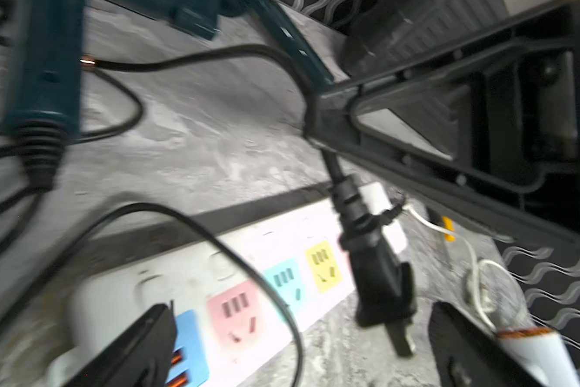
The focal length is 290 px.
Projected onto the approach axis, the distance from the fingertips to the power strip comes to 4.6 centimetres.
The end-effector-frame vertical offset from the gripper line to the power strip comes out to 7.7 centimetres down.
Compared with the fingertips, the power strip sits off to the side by 4.1 centimetres to the left.
